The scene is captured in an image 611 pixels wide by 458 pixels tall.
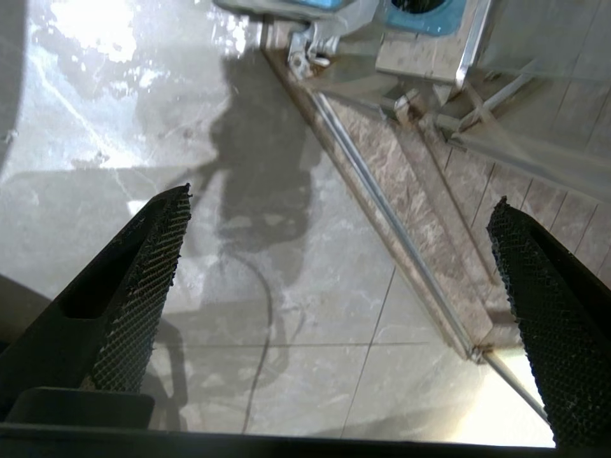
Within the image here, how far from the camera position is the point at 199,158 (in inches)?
19.60

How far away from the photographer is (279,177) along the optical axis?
0.539 m

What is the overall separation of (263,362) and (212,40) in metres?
0.470

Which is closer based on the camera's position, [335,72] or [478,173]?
[335,72]

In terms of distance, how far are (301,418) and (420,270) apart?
34.6 centimetres

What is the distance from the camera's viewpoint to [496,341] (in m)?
0.713

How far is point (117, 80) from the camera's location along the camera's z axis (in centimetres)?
43.6

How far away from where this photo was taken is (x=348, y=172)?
0.528 metres

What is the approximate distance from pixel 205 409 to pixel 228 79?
1.656 feet

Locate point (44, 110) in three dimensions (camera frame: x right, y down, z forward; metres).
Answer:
(-0.276, -0.126, 0.425)

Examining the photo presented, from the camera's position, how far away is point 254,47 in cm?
46.7

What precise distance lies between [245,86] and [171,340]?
0.366 m

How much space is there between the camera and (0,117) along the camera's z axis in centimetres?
41.6

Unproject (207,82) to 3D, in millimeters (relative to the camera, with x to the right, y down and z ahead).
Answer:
(-112, -169, 466)

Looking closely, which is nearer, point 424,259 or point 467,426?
point 424,259

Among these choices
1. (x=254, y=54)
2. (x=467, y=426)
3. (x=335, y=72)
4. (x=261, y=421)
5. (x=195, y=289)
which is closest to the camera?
(x=335, y=72)

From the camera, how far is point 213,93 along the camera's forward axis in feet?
1.553

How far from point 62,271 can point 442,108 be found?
484 mm

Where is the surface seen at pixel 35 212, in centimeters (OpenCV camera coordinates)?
(-31.2, -1.9, 46.5)

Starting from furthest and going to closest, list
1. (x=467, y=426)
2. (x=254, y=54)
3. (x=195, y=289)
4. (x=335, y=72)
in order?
1. (x=467, y=426)
2. (x=195, y=289)
3. (x=254, y=54)
4. (x=335, y=72)

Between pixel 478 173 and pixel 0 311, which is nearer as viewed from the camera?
pixel 0 311

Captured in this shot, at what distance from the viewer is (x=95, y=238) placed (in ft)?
1.631

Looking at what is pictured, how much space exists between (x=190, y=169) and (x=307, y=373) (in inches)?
15.55
